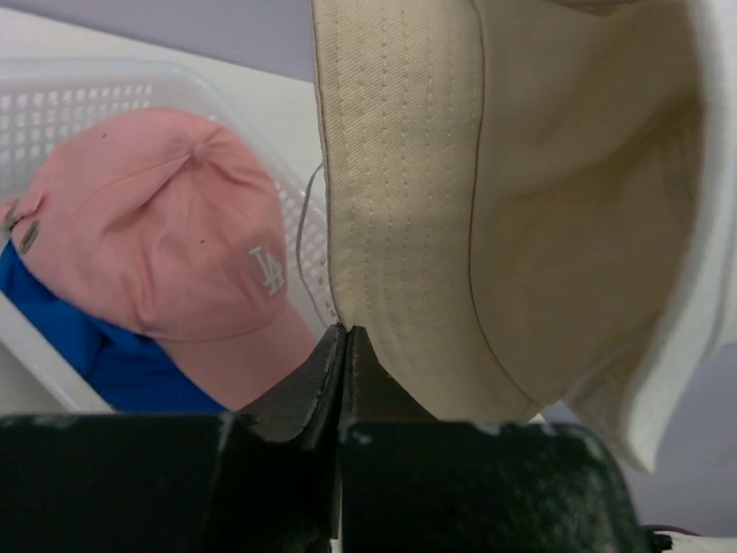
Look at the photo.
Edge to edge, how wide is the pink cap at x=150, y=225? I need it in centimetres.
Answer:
20.9
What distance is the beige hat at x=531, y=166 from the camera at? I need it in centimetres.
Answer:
17.4
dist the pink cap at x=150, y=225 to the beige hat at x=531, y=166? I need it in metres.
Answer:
0.242
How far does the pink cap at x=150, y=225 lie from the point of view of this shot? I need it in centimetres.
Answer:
29.9
